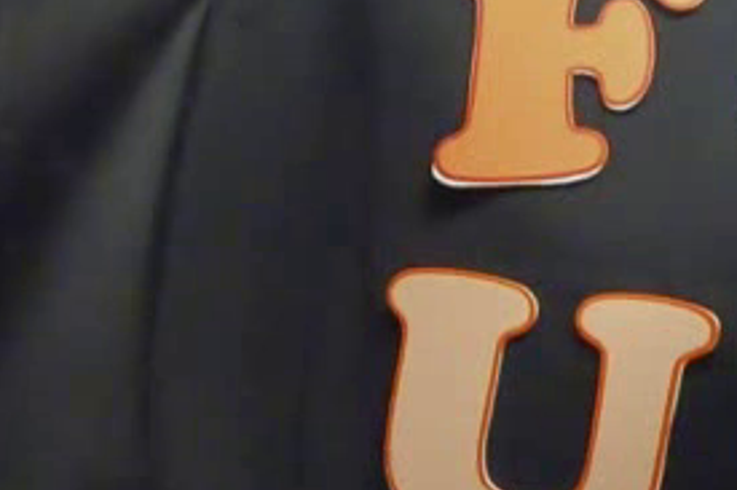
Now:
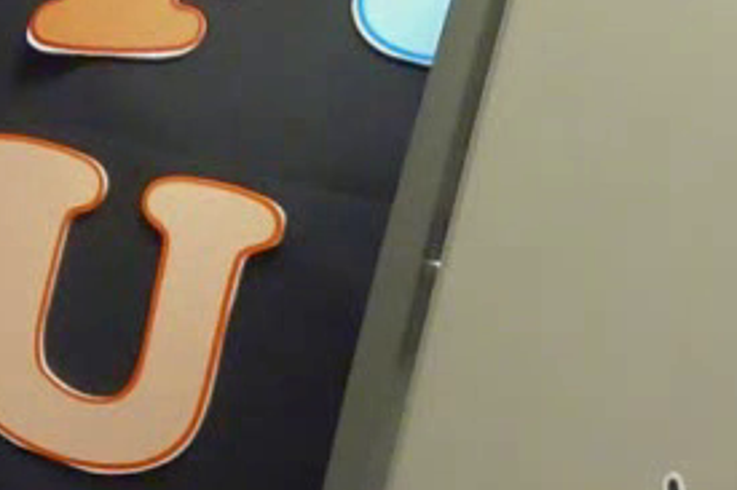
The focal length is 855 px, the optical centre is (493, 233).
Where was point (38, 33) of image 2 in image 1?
[444, 169]
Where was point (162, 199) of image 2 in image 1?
[594, 316]
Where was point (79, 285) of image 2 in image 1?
[518, 402]
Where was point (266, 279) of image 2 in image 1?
[707, 382]
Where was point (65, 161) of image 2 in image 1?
[492, 289]
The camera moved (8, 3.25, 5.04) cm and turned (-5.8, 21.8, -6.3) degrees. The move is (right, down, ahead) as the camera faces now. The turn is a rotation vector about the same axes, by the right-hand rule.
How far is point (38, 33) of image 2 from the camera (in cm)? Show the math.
In image 1: (444, 169)
Lens distortion: too large to triangulate
Estimated depth ≈ 68.9 cm
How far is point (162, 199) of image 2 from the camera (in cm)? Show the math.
In image 1: (594, 316)
Lens distortion: too large to triangulate
Estimated depth ≈ 68.2 cm
